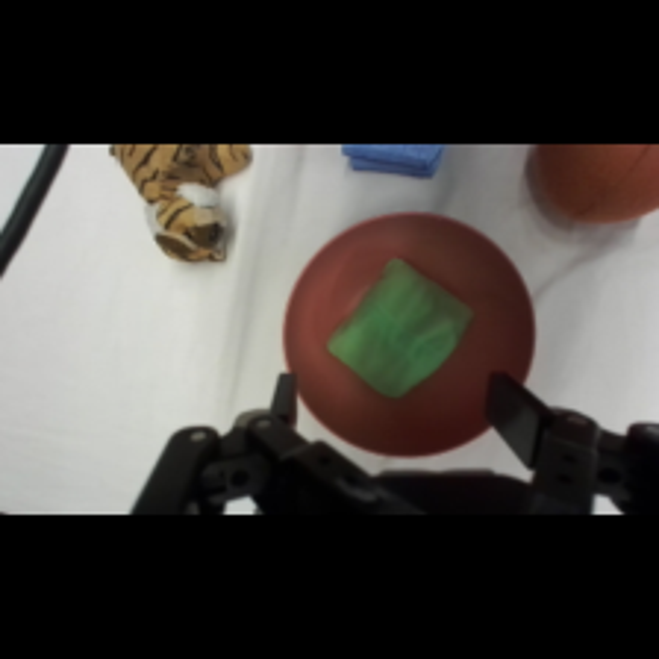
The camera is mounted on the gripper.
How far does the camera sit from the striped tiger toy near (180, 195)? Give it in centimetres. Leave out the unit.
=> 27
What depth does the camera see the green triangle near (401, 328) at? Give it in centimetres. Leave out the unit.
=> 29
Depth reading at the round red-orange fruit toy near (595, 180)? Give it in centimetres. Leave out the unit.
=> 23
